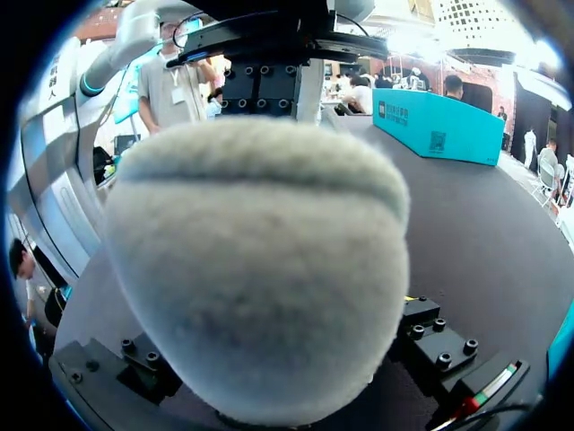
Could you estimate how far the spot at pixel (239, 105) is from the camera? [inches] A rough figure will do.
4 in.
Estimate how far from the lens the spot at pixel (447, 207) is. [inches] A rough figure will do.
7 in.
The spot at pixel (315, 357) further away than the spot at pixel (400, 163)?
No.
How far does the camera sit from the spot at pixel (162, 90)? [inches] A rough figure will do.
27 in.
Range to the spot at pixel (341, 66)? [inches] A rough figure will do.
165 in.
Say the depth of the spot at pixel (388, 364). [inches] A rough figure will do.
3 in.
